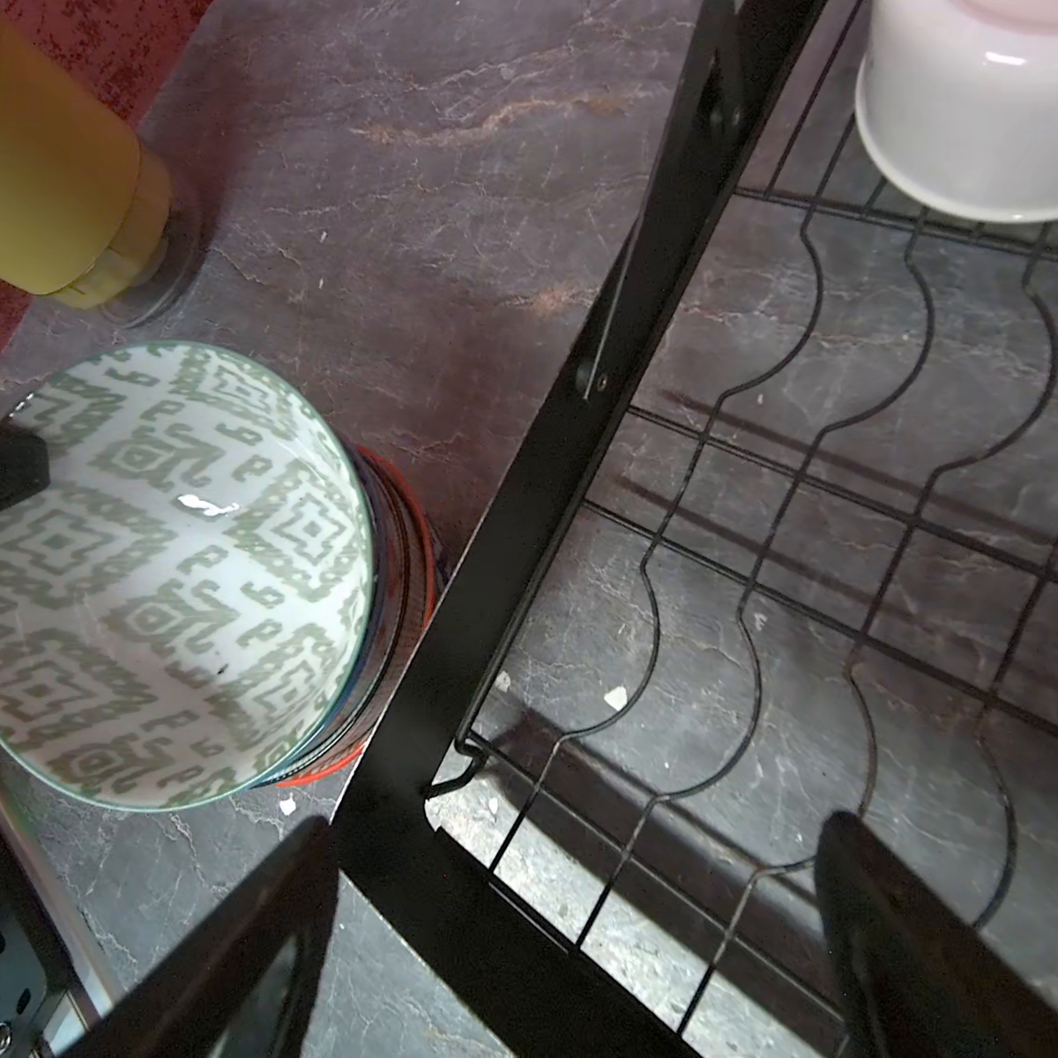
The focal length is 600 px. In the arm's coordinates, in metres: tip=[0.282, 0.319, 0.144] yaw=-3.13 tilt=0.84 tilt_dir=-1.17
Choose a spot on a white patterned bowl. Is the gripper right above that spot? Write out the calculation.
White patterned bowl: at (158, 600)
Going straight down, the gripper lands at: (701, 772)
Error right in the image ≈ -0.162 m
Error up in the image ≈ 0.053 m
Image right, in the arm's axes = (cos(yaw), sin(yaw)) = (cos(-3.13), sin(-3.13)) = (-1.000, -0.012)
Image up, in the arm's axes = (-sin(yaw), cos(yaw)) = (0.012, -1.000)
Move = error right × image right + error up × image up = -0.162 × (-1.000, -0.012) + 0.053 × (0.012, -1.000) = (0.163, -0.051) m
Target = tip + move = (0.282, 0.319) + (0.163, -0.051) = (0.445, 0.268) m
Length of the move = √(0.163² + (-0.051)²) = 0.171 m
Lined up (within 0.02 m)? 0.171 ≥ 0.02, so no
